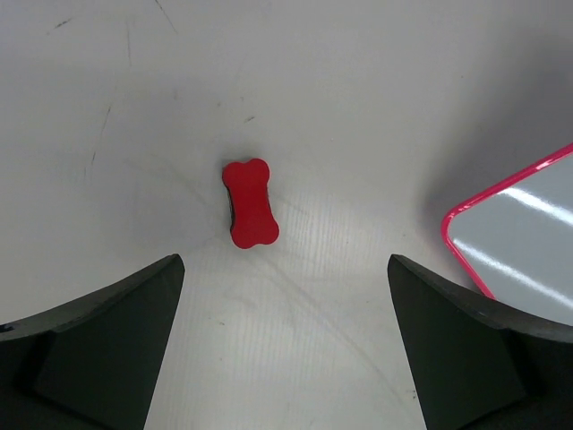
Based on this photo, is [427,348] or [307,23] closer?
[427,348]

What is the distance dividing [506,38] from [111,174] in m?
0.39

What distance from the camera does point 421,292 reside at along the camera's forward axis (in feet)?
0.37

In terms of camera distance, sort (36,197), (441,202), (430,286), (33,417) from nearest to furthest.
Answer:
(33,417)
(430,286)
(36,197)
(441,202)

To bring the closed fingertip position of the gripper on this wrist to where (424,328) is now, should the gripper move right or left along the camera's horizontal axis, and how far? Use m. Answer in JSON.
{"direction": "right", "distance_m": 0.045}

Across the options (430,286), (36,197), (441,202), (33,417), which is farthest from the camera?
(441,202)

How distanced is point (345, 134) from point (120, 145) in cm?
19.5

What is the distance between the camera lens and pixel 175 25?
0.29 metres

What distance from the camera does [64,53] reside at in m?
0.28

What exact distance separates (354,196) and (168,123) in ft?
0.58

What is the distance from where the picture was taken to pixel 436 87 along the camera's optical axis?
334 millimetres

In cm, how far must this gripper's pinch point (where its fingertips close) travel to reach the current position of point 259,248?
17.0

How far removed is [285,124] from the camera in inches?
12.29

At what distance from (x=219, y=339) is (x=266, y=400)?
77mm

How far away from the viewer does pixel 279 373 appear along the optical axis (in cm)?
33.1

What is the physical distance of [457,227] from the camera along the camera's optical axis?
0.29 metres

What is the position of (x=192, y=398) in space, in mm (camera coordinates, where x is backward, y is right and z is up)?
(-319, -88, -163)

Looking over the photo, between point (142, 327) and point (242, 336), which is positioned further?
point (242, 336)

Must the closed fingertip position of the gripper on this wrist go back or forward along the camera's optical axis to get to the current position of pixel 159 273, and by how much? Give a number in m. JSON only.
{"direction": "back", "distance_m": 0.027}

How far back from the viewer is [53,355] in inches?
2.68

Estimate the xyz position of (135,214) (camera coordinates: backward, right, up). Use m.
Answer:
(-0.298, -0.130, 0.005)

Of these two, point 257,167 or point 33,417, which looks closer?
point 33,417

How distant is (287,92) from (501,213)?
0.20 meters

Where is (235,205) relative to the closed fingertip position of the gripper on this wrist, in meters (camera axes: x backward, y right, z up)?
(-0.143, -0.042, 0.030)

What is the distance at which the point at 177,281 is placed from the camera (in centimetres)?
14.1

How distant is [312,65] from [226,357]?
0.28 meters

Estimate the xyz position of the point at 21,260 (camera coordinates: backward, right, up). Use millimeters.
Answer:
(-287, -220, -33)
